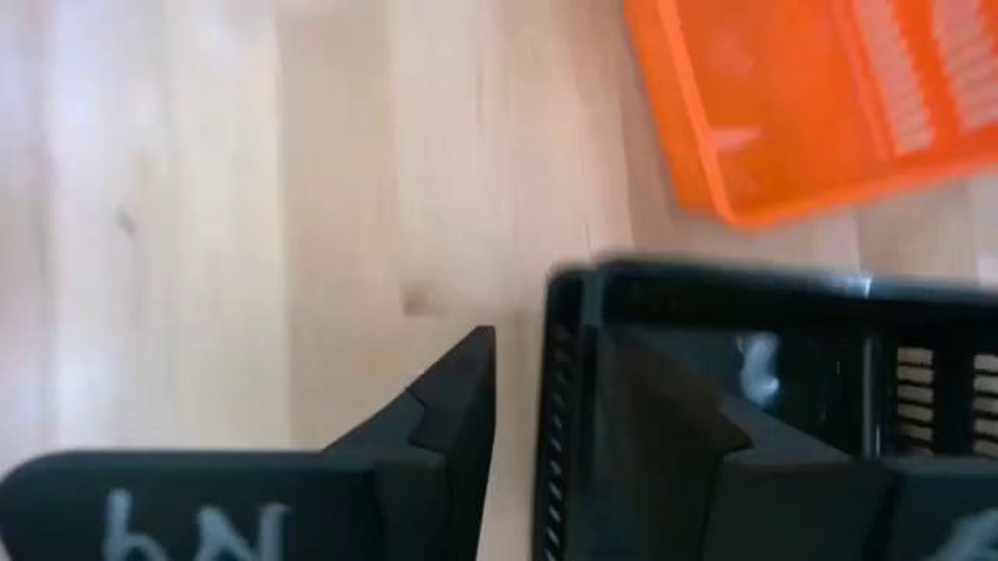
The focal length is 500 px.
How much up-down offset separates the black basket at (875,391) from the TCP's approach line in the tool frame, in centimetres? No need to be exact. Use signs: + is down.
+5

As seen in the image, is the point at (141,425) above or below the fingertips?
Below

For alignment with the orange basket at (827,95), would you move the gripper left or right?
right

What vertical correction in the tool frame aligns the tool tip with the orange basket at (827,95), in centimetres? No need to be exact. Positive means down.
-5

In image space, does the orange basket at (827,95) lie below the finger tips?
No

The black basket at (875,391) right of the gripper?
Yes

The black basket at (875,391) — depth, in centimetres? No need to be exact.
19

